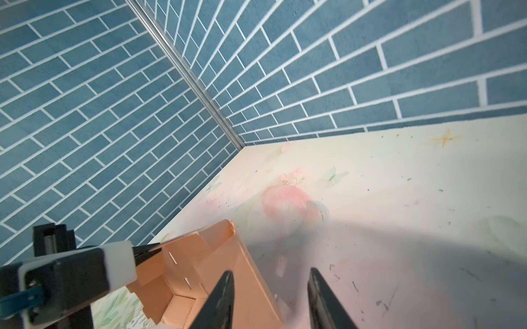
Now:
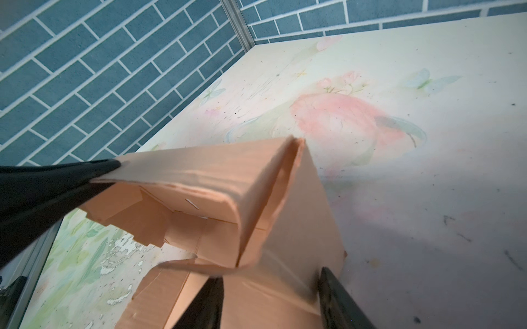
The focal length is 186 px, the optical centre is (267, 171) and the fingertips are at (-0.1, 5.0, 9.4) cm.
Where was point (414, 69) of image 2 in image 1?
[329, 167]
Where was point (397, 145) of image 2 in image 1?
[314, 220]
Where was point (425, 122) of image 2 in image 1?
[329, 203]
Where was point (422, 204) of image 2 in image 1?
[320, 258]
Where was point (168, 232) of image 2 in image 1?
[165, 312]
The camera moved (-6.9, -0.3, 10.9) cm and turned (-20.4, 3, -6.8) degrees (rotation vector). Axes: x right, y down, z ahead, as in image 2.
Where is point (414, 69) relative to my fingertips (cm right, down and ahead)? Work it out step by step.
Match in image 1: (329, 167)
Lens distortion: small
Without the rotation = (329, 167) rotated by (20.4, -3, 6.8) degrees = (326, 106)
Disparity in x = 326 - 414 = -88 px
Pixels from centre = 326 - 267 = 59 px
Depth = (focal length · move right - pixels from centre · move ahead) / disparity = (186 · (-6.9) - 59 · 10.9) / (-88) = (-1283.4 - 643.1) / (-88) = -1926.5 / (-88) = 21.9 cm
Right of the camera ≈ 17.3 cm
Down from the camera ≈ -11.5 cm
Offset = (right, down, depth) - fingertips = (17.3, -11.5, 21.9) - (-0.1, 5.0, 9.4) = (17.4, -16.5, 12.5) cm
Is that point where the fingertips would close? no
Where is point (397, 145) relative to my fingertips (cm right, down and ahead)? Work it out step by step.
Match in image 1: (314, 220)
Lens distortion: small
Without the rotation = (314, 220) rotated by (20.4, -3, 6.8) degrees = (300, 157)
Disparity in x = 300 - 397 = -97 px
Pixels from centre = 300 - 267 = 33 px
Depth = (focal length · move right - pixels from centre · move ahead) / disparity = (186 · (-6.9) - 33 · 10.9) / (-97) = (-1283.4 - 359.7) / (-97) = -1643.1 / (-97) = 16.9 cm
Right of the camera = (x - centre x) · depth / focal length = (397 - 267) · 16.9 / 186 = 11.8 cm
Down from the camera = (y - centre y) · depth / focal length = (145 - 171) · 16.9 / 186 = -2.4 cm
Offset = (right, down, depth) - fingertips = (11.8, -2.4, 16.9) - (-0.1, 5.0, 9.4) = (11.9, -7.4, 7.5) cm
Is that point where the fingertips would close? no
